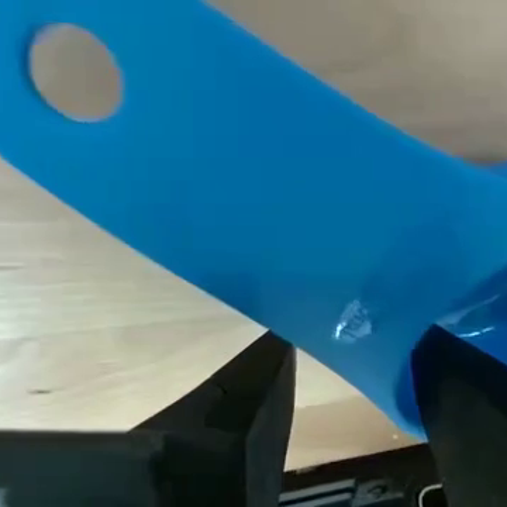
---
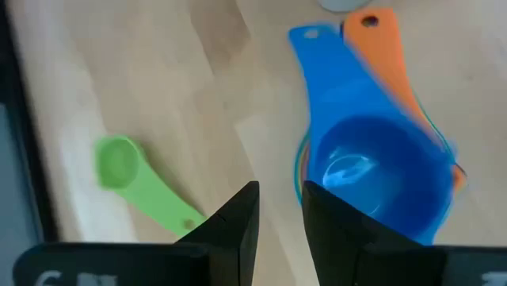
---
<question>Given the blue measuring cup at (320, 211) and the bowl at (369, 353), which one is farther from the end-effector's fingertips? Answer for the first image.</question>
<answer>blue measuring cup</answer>
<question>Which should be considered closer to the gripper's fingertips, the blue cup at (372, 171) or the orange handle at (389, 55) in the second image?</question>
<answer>blue cup</answer>
